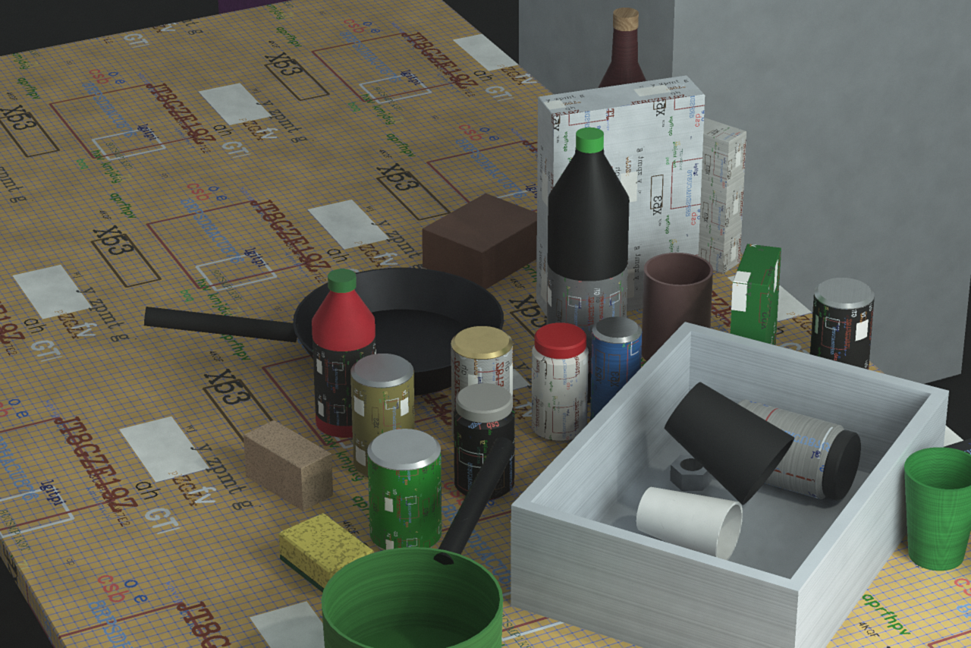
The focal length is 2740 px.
- the box near 482,240/point 507,586 closer to camera: point 507,586
- range to the bottle near 339,351 (m): 2.92
- nearer to lens (the nut near 689,474 / point 490,196): nut near 689,474
